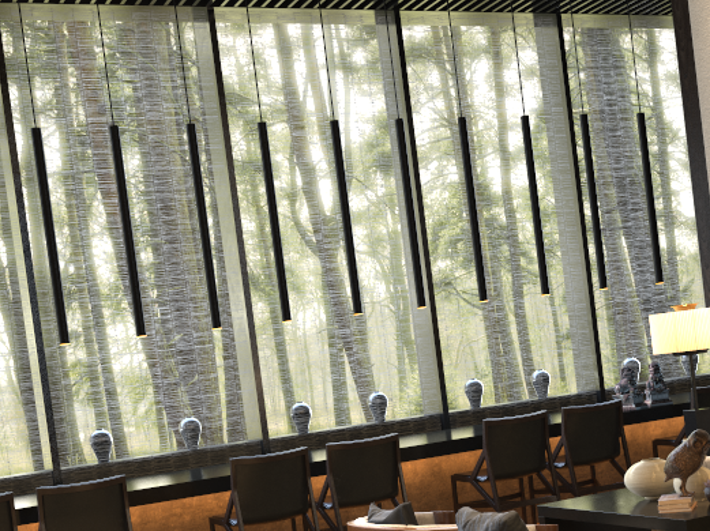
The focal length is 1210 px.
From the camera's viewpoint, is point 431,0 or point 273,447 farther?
point 431,0

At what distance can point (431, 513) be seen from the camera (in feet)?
17.3

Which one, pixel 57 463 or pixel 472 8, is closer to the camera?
pixel 57 463

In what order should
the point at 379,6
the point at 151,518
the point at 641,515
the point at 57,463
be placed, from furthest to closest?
the point at 379,6, the point at 57,463, the point at 151,518, the point at 641,515

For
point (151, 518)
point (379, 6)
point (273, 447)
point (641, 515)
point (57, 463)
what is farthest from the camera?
point (379, 6)

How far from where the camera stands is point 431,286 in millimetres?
9457

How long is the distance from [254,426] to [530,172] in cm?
270

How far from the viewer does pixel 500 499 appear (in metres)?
7.66

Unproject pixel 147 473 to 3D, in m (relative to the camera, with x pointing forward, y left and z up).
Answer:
(8.44, 1.46, -1.46)

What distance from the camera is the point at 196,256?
879 centimetres

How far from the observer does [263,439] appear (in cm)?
875

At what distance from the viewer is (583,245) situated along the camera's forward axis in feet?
33.1

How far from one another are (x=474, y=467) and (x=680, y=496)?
2.82 metres

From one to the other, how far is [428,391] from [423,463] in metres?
1.53

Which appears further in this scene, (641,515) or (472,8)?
(472,8)

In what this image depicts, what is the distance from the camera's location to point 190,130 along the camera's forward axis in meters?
7.59

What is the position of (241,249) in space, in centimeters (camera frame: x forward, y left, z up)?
(887, 82, 10)

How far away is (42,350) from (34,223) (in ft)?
44.3

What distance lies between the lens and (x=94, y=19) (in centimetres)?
873

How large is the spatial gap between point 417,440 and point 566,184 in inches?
127

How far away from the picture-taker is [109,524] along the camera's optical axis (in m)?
6.32

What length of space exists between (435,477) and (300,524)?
39.5 inches

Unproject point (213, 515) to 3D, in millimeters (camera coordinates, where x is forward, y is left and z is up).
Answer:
(6977, 830, -1459)
